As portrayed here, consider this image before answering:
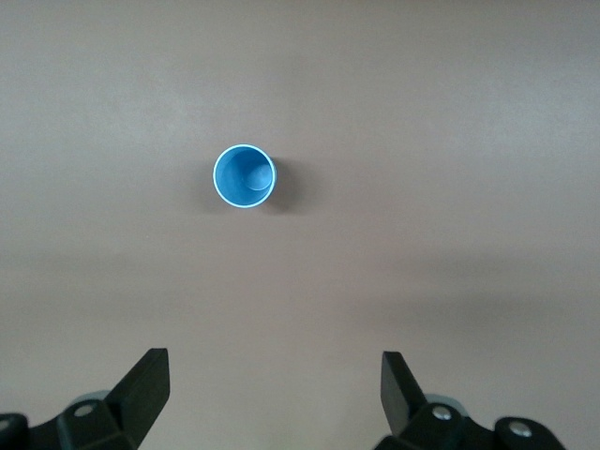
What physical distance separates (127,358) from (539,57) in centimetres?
80.2

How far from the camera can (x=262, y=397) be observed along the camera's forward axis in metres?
0.62

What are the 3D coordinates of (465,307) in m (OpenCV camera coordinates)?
(0.262, 0.130, 0.581)

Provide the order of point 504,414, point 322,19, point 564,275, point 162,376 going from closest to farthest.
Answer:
point 162,376, point 322,19, point 564,275, point 504,414

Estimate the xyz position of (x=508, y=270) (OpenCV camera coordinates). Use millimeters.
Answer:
(325, 69, 568)

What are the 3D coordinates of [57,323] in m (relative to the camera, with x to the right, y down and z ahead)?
(-0.418, 0.167, 0.614)

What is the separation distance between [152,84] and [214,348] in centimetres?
43.1

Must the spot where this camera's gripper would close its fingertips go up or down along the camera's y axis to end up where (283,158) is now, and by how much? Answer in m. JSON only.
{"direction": "up", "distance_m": 0.163}

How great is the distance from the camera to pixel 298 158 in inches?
21.81

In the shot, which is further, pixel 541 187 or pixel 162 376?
pixel 541 187

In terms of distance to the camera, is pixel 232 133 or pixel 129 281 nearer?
pixel 232 133

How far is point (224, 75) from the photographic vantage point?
0.54 meters

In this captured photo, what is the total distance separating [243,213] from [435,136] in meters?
0.31

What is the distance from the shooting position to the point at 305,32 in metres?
0.52

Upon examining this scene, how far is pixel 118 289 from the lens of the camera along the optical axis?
1.966 ft

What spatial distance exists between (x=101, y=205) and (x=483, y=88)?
611 mm

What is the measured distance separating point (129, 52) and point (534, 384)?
0.83 m

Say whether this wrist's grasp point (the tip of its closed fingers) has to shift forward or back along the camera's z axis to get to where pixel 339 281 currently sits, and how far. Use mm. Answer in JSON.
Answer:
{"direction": "forward", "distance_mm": 419}

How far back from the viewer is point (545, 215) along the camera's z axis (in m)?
0.55

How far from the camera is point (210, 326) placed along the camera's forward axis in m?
0.60

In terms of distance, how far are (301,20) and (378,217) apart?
312 millimetres

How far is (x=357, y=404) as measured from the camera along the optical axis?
2.022 feet

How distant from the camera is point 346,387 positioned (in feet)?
2.01

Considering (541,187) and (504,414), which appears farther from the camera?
(504,414)

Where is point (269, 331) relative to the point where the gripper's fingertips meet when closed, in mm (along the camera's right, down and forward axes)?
(-44, 114, 437)

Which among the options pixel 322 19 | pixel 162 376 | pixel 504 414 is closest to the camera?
pixel 162 376

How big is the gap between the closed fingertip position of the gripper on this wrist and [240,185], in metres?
0.41
